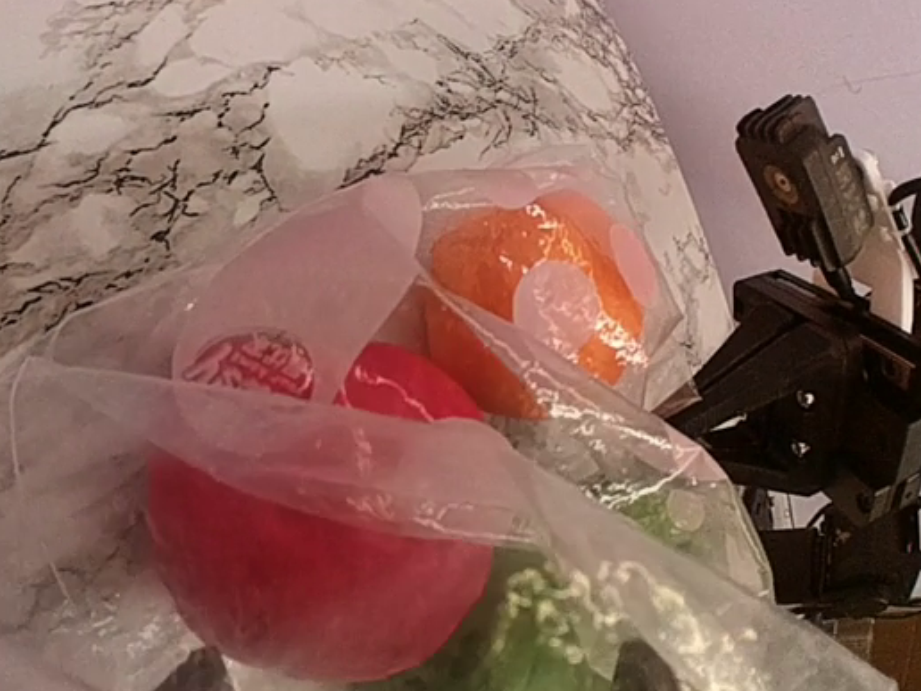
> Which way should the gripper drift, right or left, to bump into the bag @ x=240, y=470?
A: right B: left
B: left
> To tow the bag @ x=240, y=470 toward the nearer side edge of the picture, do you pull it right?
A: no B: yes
A: no
